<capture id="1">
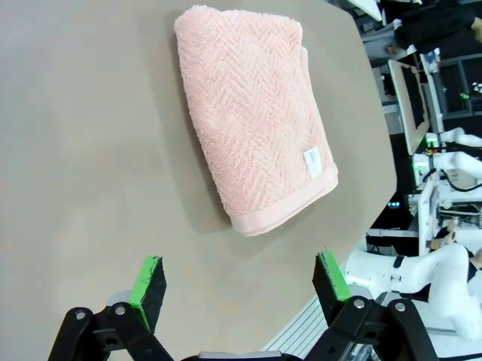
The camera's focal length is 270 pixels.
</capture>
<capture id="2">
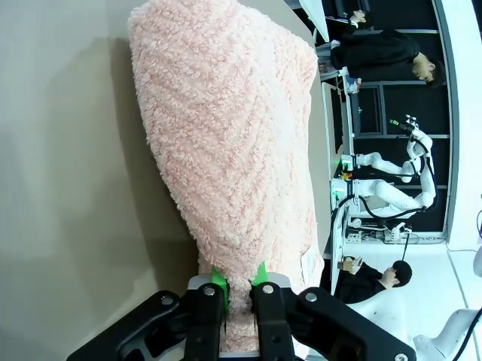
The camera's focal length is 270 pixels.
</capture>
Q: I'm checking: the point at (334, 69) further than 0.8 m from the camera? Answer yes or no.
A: Yes.
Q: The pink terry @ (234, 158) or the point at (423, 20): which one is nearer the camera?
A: pink terry @ (234, 158)
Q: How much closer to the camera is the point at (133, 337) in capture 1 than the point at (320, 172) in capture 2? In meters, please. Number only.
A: 0.55
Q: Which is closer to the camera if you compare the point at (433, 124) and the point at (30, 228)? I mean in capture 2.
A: point at (30, 228)
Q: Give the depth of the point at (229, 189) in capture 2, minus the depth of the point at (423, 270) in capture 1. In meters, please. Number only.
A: -0.51
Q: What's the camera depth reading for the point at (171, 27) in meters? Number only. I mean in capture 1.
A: 0.28
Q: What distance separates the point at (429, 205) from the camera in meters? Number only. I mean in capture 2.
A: 1.52
